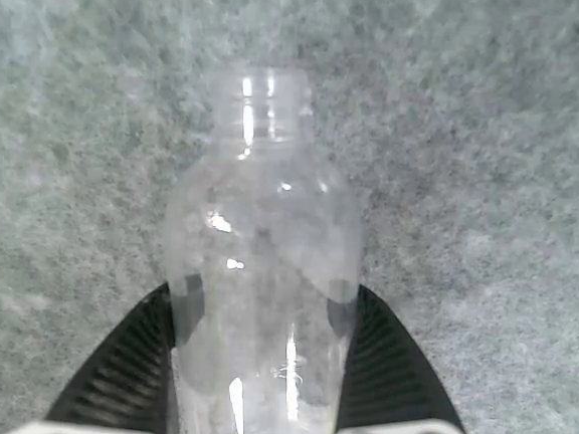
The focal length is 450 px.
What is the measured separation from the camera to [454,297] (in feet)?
0.475

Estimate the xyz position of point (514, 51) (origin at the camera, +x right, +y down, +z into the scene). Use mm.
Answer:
(57, -42, 116)

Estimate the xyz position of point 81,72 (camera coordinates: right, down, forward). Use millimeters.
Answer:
(-53, -37, 116)

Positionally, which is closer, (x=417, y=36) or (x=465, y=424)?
(x=417, y=36)

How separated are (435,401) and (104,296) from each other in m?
0.104

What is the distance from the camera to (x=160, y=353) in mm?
99

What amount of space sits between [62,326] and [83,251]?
0.096 feet

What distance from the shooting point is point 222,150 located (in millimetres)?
116

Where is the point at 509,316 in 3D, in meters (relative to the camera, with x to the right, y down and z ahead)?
(0.071, 0.033, 0.148)

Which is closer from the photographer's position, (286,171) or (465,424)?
(286,171)

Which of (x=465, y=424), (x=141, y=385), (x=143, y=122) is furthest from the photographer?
(x=465, y=424)

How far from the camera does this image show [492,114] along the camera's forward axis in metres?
0.122

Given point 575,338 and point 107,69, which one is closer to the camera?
point 107,69

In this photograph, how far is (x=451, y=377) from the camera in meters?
0.158

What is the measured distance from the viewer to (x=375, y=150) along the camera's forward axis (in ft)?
0.410

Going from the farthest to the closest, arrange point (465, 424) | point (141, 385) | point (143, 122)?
1. point (465, 424)
2. point (143, 122)
3. point (141, 385)

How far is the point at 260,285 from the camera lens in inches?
4.86

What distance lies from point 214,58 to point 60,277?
82 millimetres

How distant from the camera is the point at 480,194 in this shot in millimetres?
131

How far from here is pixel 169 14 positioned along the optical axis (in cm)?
11.1

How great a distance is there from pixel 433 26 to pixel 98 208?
0.103 m

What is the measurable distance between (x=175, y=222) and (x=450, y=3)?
9.0cm
